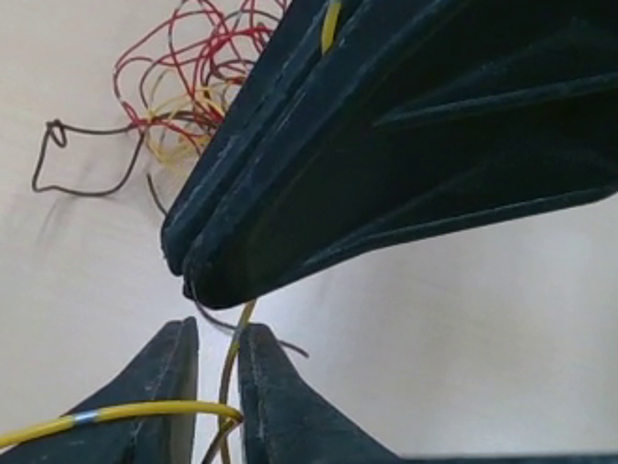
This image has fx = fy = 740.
viewer distance to point 521,298: 350 mm
measured depth of point 137,4: 408 mm
distance camera to point 64,347: 311 mm
3D dist point 137,4 to point 472,174: 328 mm
